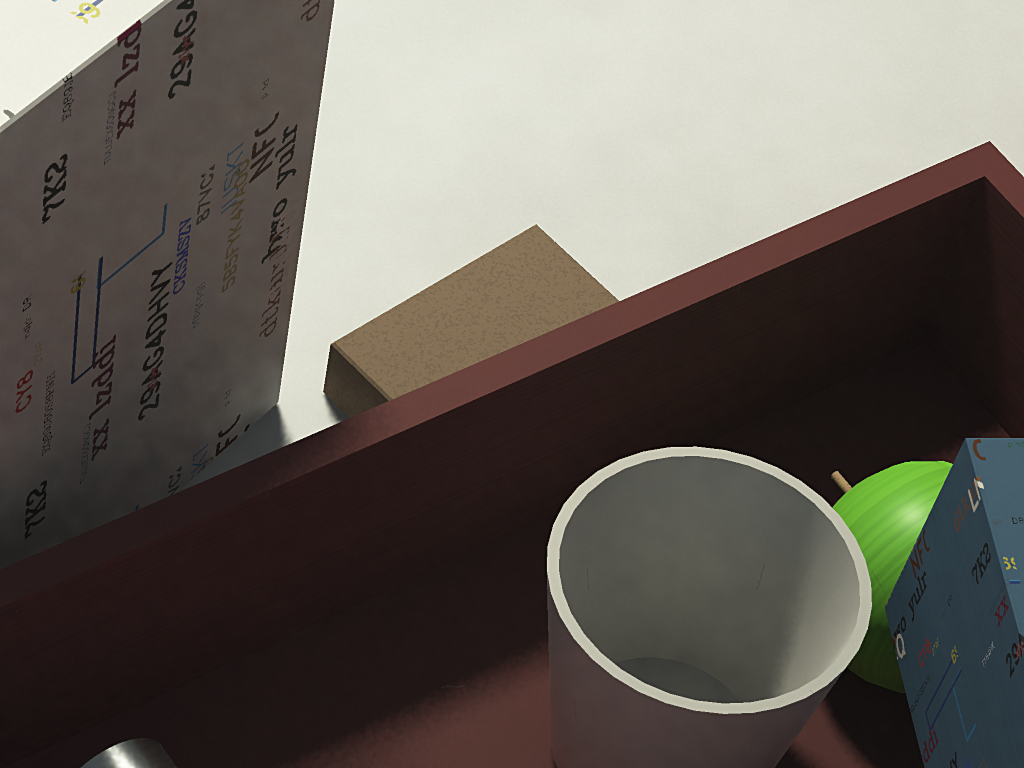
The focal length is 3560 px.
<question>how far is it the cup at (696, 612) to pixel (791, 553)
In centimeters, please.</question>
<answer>3.9 cm</answer>
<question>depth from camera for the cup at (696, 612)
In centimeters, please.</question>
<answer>93.8 cm</answer>
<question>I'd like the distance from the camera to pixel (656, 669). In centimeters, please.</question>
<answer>94.7 cm</answer>
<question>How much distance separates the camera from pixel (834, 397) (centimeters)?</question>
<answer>102.2 cm</answer>
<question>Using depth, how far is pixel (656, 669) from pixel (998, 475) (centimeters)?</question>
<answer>13.6 cm</answer>
